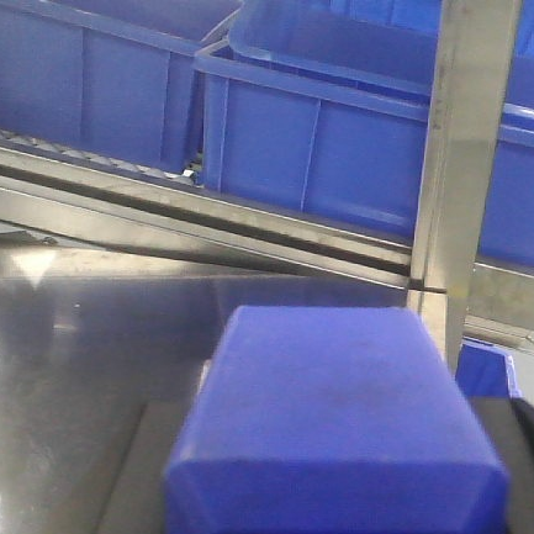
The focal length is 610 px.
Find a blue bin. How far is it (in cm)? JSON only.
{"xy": [334, 465], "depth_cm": 7.3}
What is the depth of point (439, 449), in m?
0.075
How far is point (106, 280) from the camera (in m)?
0.627
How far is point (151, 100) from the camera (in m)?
0.723
